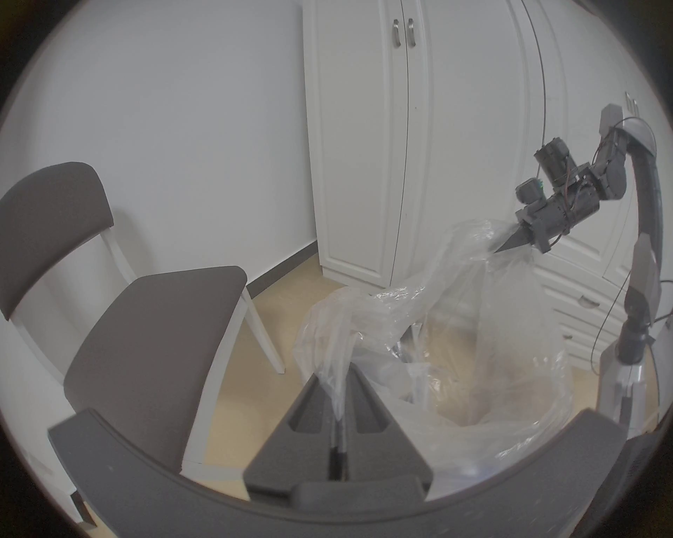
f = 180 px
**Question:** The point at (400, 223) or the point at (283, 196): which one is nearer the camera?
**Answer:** The point at (400, 223).

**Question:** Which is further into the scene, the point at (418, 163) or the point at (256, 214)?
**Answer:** The point at (256, 214).

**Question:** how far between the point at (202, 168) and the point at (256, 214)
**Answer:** 314 mm.

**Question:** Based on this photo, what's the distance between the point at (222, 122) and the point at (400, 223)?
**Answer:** 779 mm.

